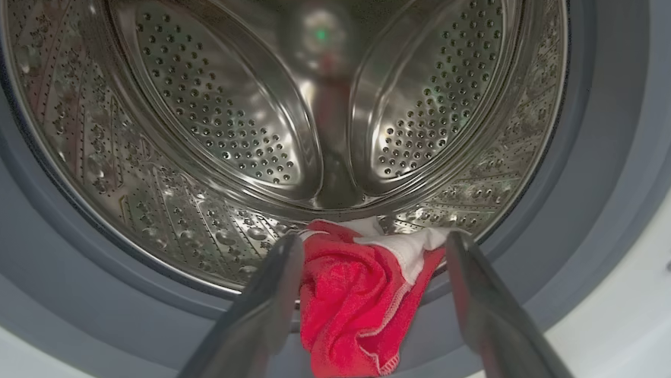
(1) Camera-wise, the surface at (433, 346) or the surface at (288, 42), which is closer?
Solution: surface at (433, 346)
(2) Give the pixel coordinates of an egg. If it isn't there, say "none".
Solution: none
